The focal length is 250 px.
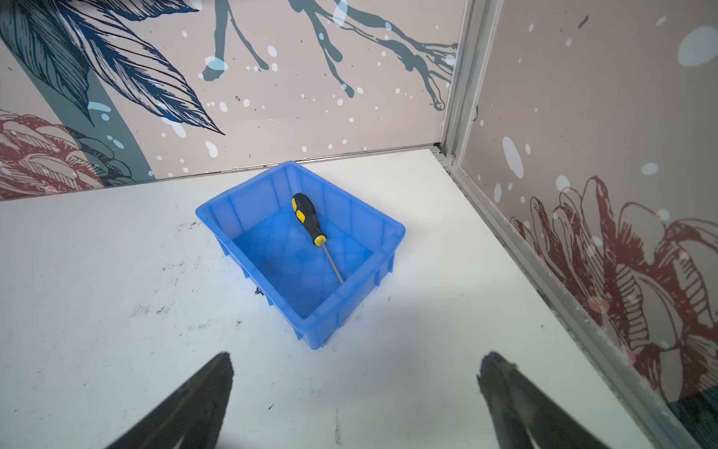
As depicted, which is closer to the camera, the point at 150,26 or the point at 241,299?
the point at 241,299

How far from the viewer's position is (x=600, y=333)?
277mm

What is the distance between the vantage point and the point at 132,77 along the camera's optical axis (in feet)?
1.239

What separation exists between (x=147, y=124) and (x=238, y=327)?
379 millimetres

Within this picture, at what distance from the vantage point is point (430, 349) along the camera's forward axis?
0.745 feet

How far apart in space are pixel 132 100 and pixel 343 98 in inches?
13.12

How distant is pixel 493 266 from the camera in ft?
0.946

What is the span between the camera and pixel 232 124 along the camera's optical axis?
1.444ft

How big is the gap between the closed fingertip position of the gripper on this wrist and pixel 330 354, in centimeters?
14.7

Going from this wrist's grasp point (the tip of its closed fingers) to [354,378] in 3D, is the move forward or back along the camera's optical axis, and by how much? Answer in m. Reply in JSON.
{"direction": "forward", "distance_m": 0.118}

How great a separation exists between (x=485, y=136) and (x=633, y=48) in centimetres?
21.4

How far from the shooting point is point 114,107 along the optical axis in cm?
39.5

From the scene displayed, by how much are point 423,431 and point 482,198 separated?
0.366 m

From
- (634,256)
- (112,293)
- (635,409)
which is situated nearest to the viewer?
(635,409)

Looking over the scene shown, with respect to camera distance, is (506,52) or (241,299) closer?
(241,299)

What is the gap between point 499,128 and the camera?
392 millimetres

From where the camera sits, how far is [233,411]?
199mm

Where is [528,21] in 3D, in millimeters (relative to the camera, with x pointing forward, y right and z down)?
(314, 212, -234)

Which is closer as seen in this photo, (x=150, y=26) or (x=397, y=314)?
(x=397, y=314)

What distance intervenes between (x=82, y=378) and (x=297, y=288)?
0.628 ft

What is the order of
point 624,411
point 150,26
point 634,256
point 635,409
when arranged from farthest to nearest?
point 150,26 > point 634,256 > point 635,409 > point 624,411

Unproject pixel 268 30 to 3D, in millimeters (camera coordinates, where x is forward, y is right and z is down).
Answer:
(372, -133, -264)

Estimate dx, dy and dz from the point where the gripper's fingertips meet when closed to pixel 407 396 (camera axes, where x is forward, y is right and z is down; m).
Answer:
(0.108, 0.040, 0.082)

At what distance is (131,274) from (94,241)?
0.320ft

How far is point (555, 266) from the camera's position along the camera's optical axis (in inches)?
12.95

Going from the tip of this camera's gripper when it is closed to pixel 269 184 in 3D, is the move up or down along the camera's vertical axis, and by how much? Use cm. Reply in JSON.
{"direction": "up", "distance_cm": 9.5}

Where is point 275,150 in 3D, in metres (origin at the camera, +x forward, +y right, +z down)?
(0.478, -0.157, -0.125)
